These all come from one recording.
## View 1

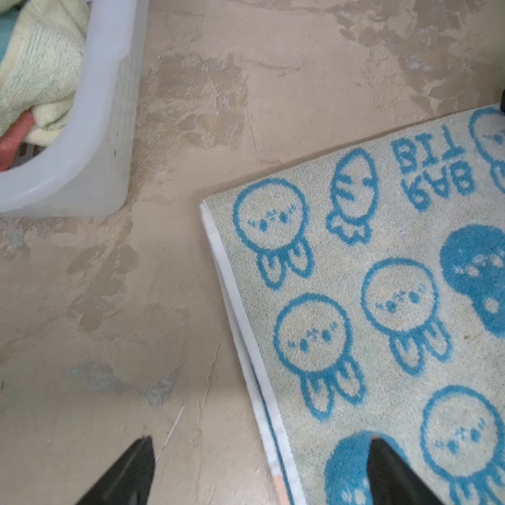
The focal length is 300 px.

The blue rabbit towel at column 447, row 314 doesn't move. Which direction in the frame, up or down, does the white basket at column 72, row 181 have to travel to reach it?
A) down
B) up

A)

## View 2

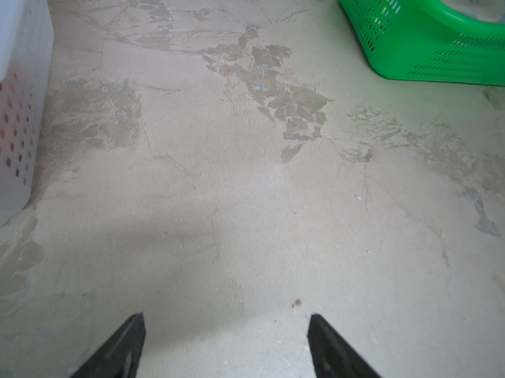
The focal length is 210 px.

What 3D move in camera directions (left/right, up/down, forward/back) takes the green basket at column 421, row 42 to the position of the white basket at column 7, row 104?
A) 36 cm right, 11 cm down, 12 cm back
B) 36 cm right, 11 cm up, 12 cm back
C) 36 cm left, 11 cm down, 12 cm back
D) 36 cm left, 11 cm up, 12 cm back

C)

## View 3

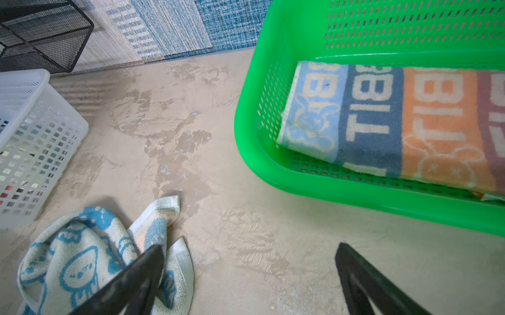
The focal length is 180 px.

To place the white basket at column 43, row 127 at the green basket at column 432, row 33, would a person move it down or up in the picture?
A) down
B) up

B)

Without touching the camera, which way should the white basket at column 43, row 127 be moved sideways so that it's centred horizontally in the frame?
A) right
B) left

A)

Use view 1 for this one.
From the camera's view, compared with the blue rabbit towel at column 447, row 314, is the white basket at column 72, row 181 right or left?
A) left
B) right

A)

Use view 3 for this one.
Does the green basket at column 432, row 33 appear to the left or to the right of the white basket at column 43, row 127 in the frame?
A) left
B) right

B)

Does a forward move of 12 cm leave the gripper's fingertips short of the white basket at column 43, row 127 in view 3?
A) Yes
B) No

A)

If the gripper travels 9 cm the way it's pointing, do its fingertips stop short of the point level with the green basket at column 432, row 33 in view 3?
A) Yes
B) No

A)

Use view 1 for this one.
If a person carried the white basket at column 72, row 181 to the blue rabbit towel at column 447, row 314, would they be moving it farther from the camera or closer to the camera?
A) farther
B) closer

A)

